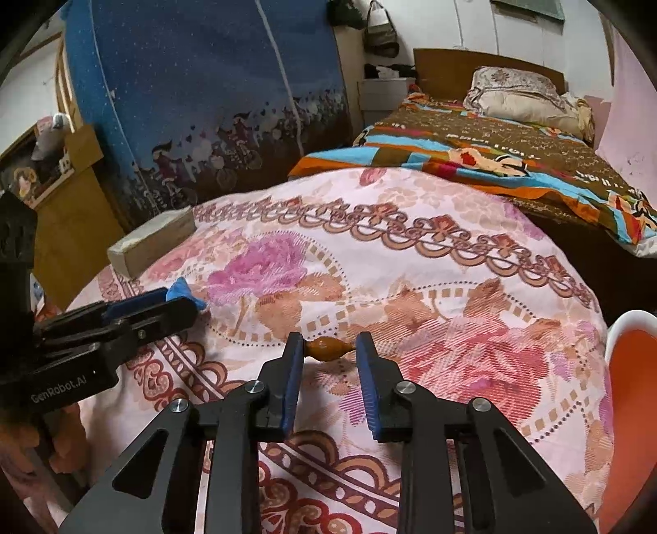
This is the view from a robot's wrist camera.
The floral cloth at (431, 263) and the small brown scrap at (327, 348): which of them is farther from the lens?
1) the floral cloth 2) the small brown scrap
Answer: 1
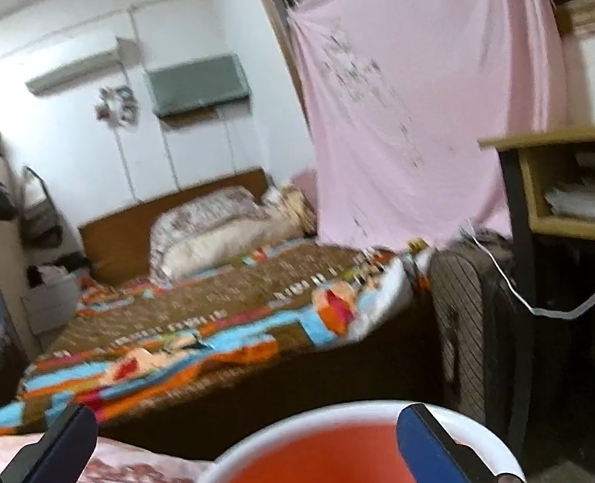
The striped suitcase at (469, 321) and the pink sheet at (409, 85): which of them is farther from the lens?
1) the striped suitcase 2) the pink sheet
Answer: 2
